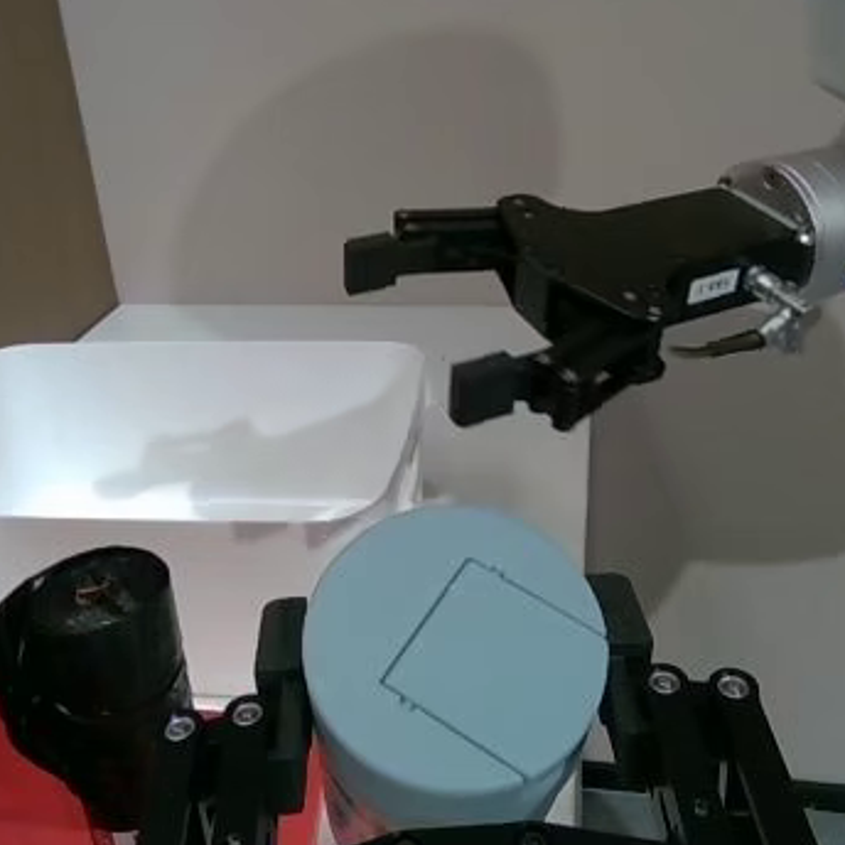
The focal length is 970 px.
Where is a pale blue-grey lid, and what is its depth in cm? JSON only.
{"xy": [445, 657], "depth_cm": 15.7}
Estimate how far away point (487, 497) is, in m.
0.646
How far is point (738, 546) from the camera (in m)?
1.025
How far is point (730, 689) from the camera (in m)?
0.155
